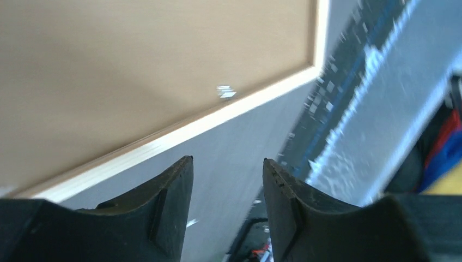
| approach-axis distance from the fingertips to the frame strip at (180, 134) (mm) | 54 |
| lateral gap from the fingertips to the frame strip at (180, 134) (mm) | left by 43 |
